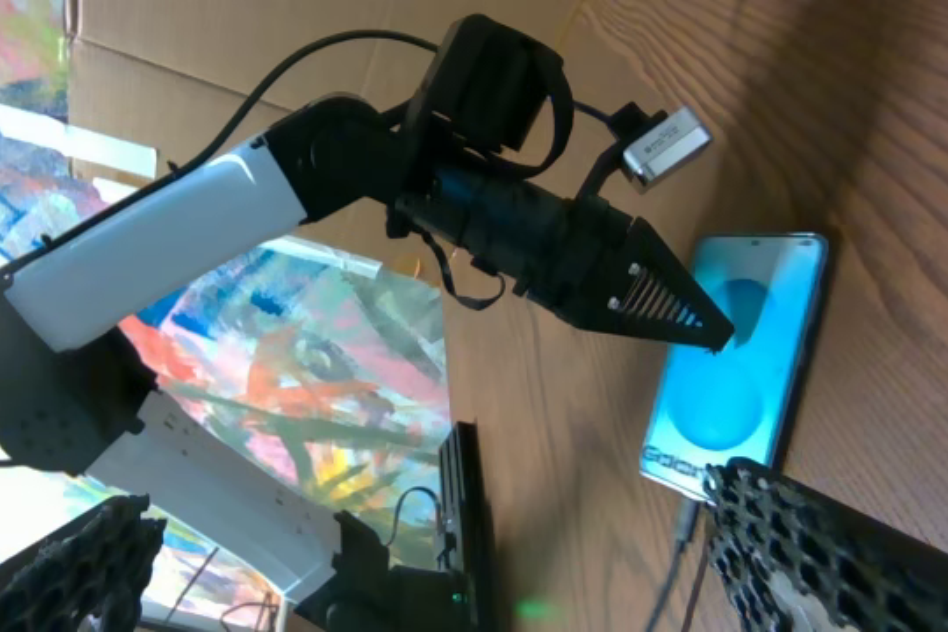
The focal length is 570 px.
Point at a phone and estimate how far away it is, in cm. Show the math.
Pixel: (724, 406)
Endpoints: (699, 499), (769, 236)
Size in pixels = √((769 − 699)² + (499 − 236)²) = 272 px
True size ≈ 14.3 cm
Depth = focal length × true size ÷ size in pixels = 570 × 14.3 ÷ 272 = 30.0 cm
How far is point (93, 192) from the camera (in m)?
0.91
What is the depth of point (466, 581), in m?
0.51
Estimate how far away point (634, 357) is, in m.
0.41
